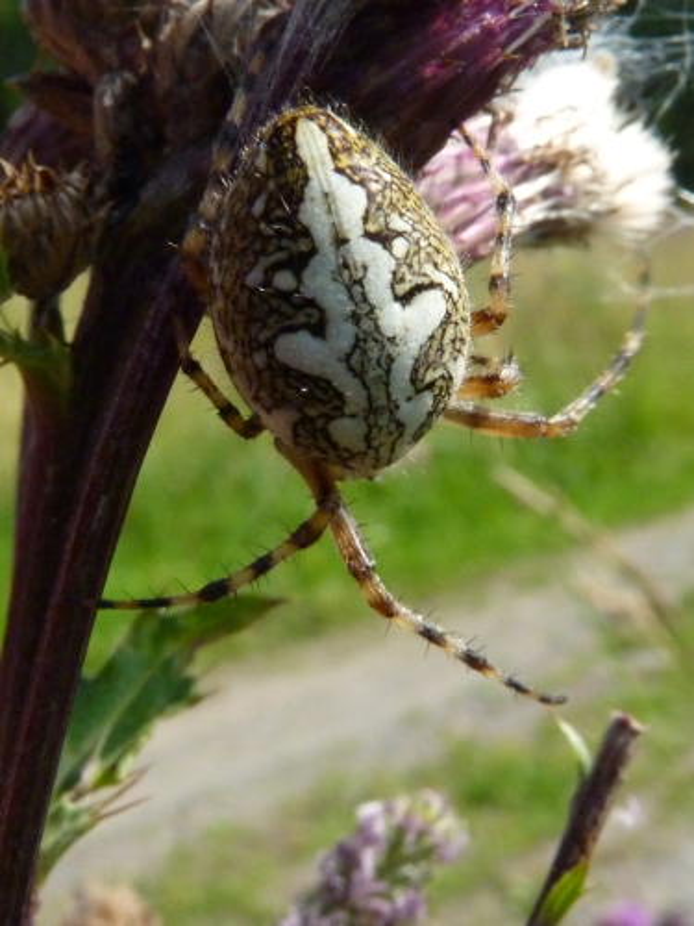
| the spider near x=350, y=334 distance from lens (cm) | 6.1 |
| depth at point x=578, y=202 (cm) | 7.0 |
| camera-to-point x=297, y=289 distance (cm) | 5.9 |
| depth to the white thistle flower near x=557, y=163 (cm) | 6.9 |
| d(the green leaf near x=132, y=708, the white thistle flower near x=557, y=163) (cm) | 2.5 |
